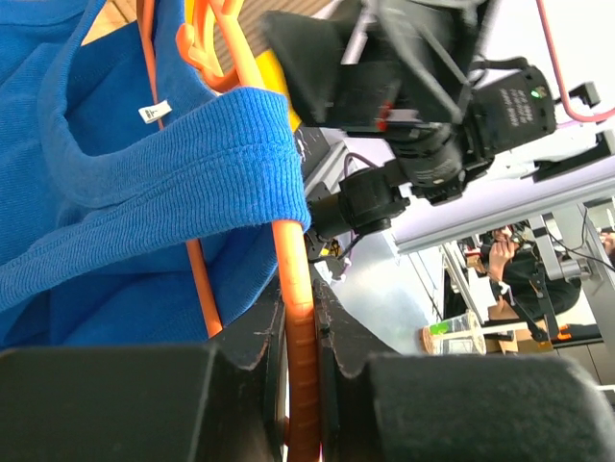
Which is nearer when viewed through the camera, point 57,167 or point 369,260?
point 57,167

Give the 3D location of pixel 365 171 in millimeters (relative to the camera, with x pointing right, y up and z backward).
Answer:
(78, 86, -514)

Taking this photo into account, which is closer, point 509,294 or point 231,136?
point 231,136

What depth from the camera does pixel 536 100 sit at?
0.892 feet

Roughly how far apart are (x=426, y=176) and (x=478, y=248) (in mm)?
1503

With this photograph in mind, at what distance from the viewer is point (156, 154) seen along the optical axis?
0.136 m

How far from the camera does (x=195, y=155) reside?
0.409ft

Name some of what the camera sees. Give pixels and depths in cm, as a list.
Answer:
- orange bar [300, 346]: 10.5 cm
- blue cloth [144, 183]: 14.0 cm

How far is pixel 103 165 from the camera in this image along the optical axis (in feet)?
0.525

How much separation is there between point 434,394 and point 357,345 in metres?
0.049

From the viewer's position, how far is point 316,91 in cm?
22.5

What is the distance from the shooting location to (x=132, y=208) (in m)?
0.141

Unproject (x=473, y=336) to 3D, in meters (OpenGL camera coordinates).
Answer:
(0.338, -0.209, -0.766)

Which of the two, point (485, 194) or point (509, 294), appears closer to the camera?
point (485, 194)

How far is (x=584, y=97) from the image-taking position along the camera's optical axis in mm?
403

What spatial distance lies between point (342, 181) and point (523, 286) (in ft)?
3.923

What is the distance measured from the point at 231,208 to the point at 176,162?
0.097 ft

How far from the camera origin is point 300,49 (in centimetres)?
21.0
